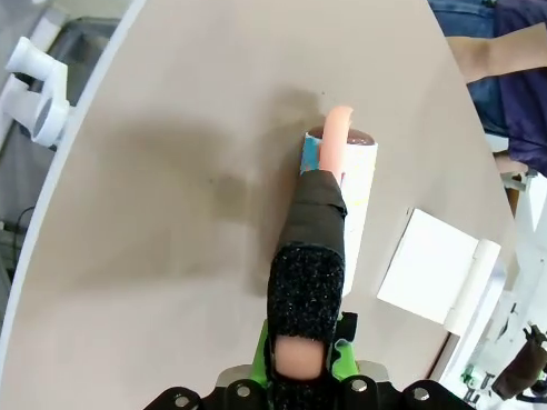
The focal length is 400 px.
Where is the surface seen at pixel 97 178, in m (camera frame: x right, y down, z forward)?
(-0.078, -0.012, 0.167)

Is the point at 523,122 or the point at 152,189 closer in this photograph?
the point at 152,189

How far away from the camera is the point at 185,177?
0.200 metres

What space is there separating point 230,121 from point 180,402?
0.494 ft

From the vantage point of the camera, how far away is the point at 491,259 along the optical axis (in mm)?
390

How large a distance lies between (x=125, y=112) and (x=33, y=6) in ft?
2.852

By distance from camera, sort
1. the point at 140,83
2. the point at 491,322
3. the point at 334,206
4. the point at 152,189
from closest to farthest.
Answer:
the point at 334,206 < the point at 140,83 < the point at 152,189 < the point at 491,322

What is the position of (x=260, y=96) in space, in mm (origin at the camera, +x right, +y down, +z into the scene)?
(-7, -60, 218)

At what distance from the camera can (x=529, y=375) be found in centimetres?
77.7

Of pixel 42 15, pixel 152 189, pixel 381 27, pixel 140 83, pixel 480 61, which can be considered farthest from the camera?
pixel 42 15

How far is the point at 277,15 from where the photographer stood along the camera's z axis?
0.680 ft

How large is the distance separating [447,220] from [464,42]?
317 millimetres

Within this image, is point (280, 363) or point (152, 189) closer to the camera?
point (280, 363)

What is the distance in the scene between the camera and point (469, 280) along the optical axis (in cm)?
39.2

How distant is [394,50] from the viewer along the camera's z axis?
0.295m

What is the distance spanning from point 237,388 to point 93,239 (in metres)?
0.110

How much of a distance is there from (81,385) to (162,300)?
6.8 cm

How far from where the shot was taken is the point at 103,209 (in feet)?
0.569

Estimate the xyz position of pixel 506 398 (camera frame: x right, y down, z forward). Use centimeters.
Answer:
(57.7, 47.4, 79.9)

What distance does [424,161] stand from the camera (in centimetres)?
38.9

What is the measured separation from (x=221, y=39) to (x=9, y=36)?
2.756ft

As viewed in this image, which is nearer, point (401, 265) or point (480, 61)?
point (401, 265)

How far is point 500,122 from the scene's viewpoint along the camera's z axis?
68.0cm
